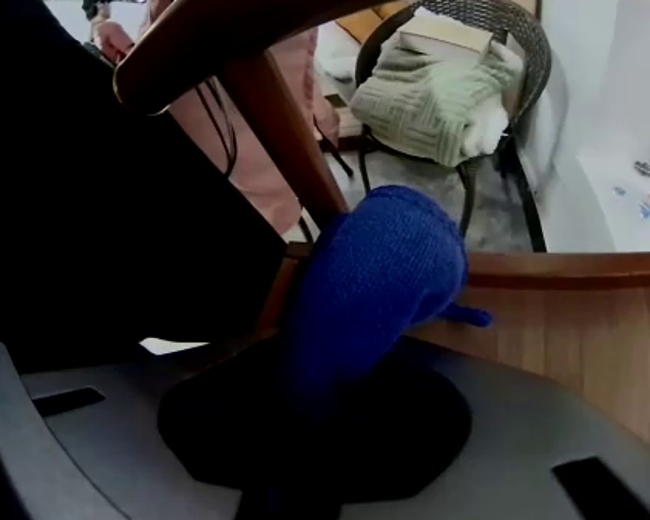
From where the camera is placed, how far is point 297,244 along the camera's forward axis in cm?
14.1

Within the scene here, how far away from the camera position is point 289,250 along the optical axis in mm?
141

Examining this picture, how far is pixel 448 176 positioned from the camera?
0.88m

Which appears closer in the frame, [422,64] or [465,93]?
[465,93]

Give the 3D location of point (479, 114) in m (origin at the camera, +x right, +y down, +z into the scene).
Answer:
(0.313, -0.273, 0.356)

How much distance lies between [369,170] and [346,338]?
1035 millimetres

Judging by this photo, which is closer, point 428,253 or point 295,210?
point 428,253

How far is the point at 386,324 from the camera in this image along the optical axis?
0.08 meters

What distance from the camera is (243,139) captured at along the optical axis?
396 mm

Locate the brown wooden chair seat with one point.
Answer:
[633,361]

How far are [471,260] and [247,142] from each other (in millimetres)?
443

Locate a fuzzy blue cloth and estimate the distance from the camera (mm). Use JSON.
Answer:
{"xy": [372, 276], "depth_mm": 82}

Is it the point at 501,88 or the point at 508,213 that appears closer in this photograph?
the point at 501,88

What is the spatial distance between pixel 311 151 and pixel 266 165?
44.0cm

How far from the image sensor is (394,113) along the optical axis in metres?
0.44

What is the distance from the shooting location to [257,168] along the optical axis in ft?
1.50

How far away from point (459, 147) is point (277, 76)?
0.45 m

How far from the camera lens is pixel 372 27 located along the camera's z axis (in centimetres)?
70.8

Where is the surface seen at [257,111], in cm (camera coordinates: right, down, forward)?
(-2.2, -4.7, 6.3)
